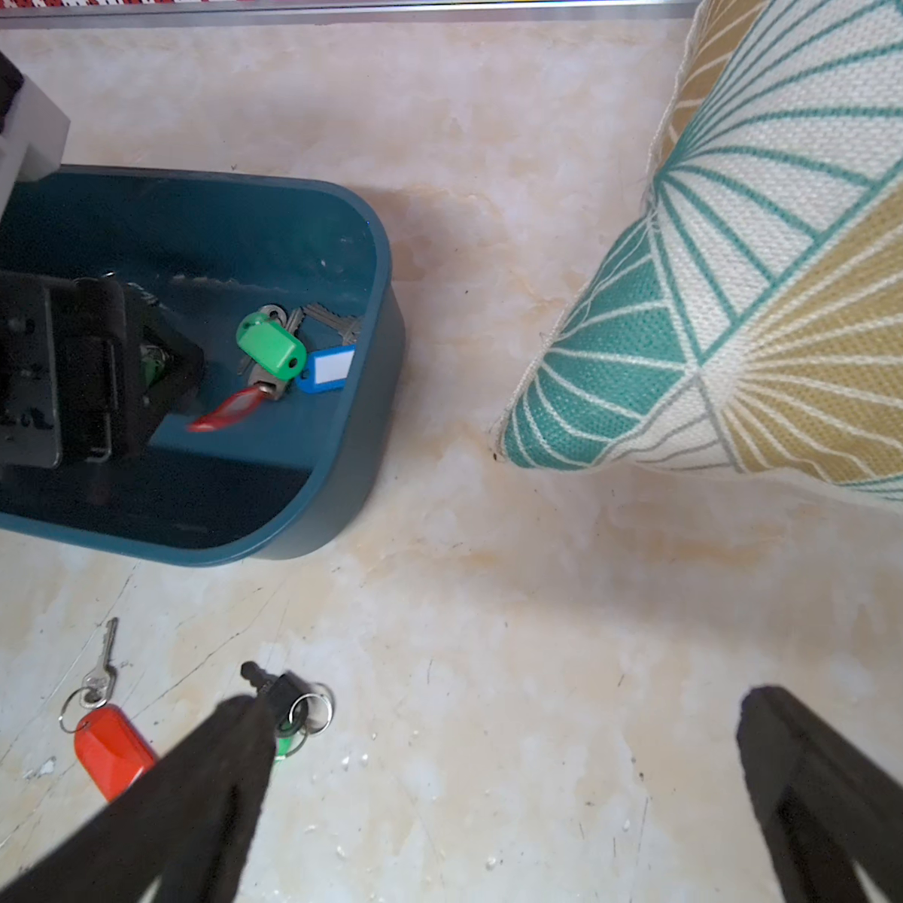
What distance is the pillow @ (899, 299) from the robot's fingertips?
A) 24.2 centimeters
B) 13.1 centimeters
B) 13.1 centimeters

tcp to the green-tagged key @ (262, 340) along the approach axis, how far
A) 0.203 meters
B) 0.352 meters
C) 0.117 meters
A) 0.203 meters

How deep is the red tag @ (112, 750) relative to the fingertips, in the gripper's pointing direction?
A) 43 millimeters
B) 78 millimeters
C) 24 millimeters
B) 78 millimeters

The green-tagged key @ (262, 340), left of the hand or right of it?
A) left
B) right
A) left

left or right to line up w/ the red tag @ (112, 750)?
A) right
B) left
B) left

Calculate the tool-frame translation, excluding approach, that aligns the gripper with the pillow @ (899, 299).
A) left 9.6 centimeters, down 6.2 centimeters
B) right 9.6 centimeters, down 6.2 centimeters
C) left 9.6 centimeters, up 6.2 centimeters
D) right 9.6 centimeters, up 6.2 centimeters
D) right 9.6 centimeters, up 6.2 centimeters

